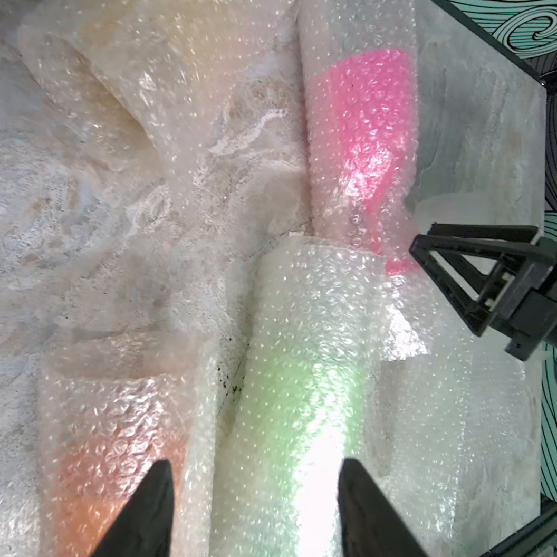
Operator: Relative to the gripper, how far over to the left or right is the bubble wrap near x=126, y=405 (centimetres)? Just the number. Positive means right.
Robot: -6.4
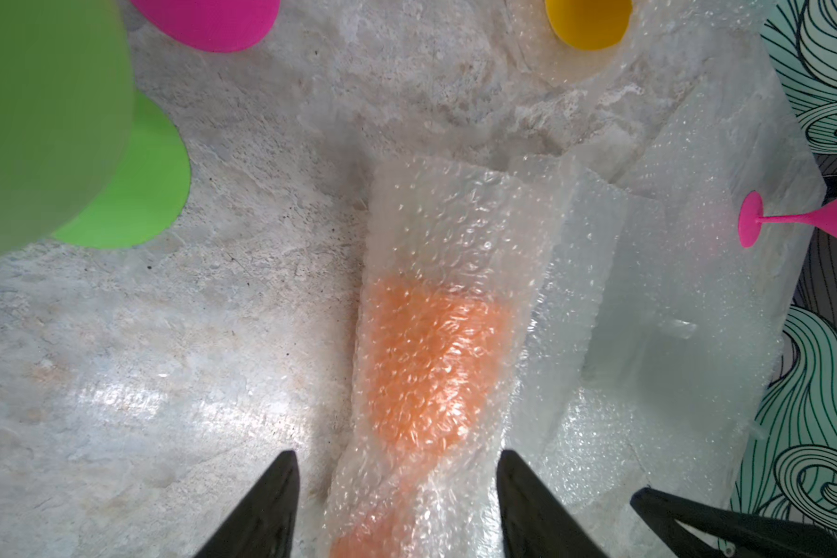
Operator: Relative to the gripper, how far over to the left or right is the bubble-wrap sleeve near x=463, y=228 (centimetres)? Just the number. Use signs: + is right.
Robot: +3.2
